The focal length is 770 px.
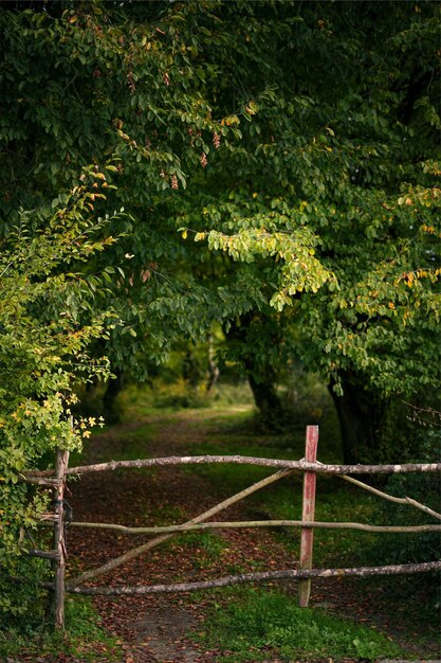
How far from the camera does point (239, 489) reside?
55.3ft

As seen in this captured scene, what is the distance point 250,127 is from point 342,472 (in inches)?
203

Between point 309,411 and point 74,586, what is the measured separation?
1750 cm

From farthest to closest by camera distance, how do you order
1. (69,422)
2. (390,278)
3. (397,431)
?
1. (397,431)
2. (390,278)
3. (69,422)

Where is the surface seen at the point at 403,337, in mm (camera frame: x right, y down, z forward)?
(2866, 91, 12133)

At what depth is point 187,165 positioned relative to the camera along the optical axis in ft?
36.9

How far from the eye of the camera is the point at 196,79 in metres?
10.6

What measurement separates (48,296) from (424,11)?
26.4ft

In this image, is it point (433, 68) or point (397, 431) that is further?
point (397, 431)

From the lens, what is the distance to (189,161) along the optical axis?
35.9 feet

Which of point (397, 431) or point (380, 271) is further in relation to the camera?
point (397, 431)

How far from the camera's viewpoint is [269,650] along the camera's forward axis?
299 inches

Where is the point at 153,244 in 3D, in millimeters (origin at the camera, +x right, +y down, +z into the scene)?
(-981, -1285, 11406)

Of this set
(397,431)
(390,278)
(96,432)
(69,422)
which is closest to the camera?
(69,422)

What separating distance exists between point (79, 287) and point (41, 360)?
1604 millimetres

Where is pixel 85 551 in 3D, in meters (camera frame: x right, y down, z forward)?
(-2.06, 3.34, 11.77)

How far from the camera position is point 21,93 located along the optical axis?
10.0 metres

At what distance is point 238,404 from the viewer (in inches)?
1423

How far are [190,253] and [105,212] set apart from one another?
1.98m

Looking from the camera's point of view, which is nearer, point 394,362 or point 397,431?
point 394,362

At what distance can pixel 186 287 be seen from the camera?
11.6m

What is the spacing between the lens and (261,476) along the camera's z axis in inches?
714

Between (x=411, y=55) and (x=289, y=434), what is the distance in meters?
13.9
